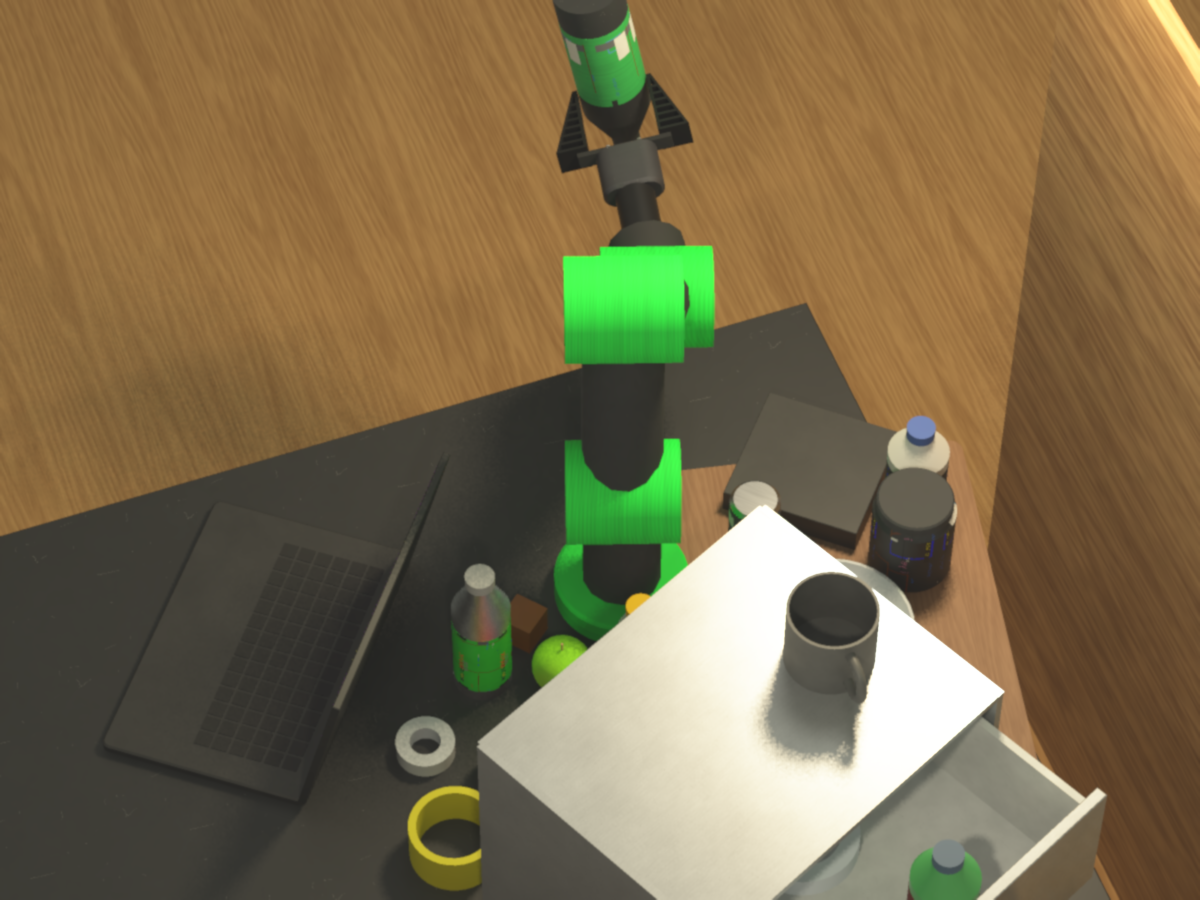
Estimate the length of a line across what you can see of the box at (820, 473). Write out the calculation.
Real size ≈ 15.0 cm
Edge pixels: (743, 449), (876, 491)
Apparent size = √((876 − 743)² + (491 − 449)²) = 139 px
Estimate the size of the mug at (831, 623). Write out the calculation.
Real size ≈ 11.4 cm
Edge pixels: (824, 693), (837, 571)
Apparent size = √((837 − 824)² + (693 − 571)²) = 123 px
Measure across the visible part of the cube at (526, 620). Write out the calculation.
Real size ≈ 4.9 cm
Edge pixels: (514, 645), (535, 603)
Apparent size = √((535 − 514)² + (645 − 603)²) = 47 px
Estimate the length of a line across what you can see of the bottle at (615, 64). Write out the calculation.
Real size ≈ 7.4 cm
Edge pixels: (573, 75), (640, 58)
Apparent size = √((640 − 573)² + (75 − 58)²) = 69 px
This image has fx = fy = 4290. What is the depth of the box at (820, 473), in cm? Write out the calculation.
Distance = focal length × real size / apparent size = 4290 × 15.0 / 139 = 462.9 cm
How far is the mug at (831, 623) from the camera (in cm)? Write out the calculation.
Distance = focal length × real size / apparent size = 4290 × 11.4 / 123 = 397.6 cm
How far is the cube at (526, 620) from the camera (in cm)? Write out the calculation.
Distance = focal length × real size / apparent size = 4290 × 4.9 / 47 = 447.3 cm
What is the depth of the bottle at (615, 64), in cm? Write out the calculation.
Distance = focal length × real size / apparent size = 4290 × 7.4 / 69 = 460.1 cm
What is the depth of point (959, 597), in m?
4.479
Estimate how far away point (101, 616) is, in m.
4.463
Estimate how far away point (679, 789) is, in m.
3.952
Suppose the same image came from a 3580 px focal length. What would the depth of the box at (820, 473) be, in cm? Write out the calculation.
Distance = focal length × real size / apparent size = 3580 × 15.0 / 139 = 386.3 cm
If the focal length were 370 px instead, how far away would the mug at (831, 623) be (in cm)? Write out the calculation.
Distance = focal length × real size / apparent size = 370 × 11.4 / 123 = 34.3 cm
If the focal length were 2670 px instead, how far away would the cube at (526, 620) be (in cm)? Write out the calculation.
Distance = focal length × real size / apparent size = 2670 × 4.9 / 47 = 278.4 cm
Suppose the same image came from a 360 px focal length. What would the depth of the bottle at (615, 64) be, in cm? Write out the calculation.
Distance = focal length × real size / apparent size = 360 × 7.4 / 69 = 38.6 cm
